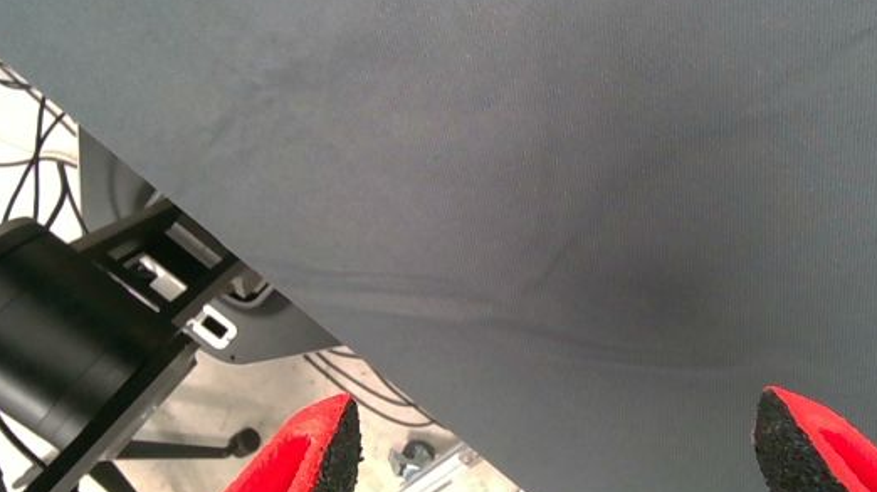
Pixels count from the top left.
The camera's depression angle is 62°.
